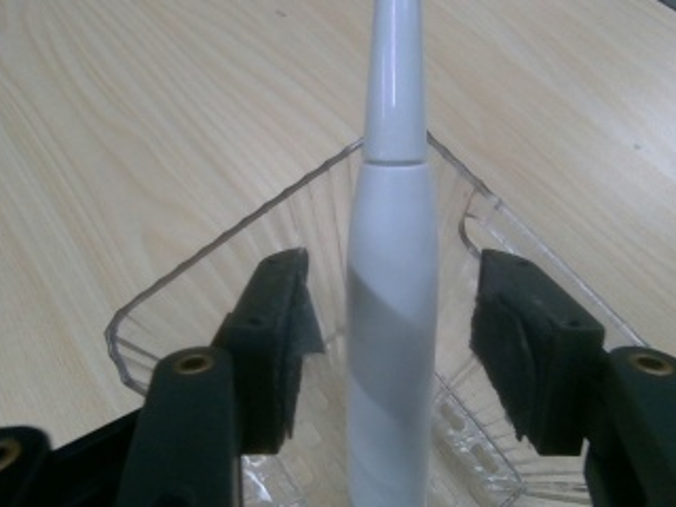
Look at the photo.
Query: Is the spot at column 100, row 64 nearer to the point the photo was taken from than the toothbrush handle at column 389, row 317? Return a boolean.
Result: False
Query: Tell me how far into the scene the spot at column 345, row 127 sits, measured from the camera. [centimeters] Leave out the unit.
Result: 26.2
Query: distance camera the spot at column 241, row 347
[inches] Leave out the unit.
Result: 2.8
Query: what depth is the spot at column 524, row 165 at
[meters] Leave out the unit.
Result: 0.245
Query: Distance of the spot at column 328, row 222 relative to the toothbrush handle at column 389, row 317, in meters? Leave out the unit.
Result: 0.049
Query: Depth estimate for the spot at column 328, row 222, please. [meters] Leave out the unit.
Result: 0.133
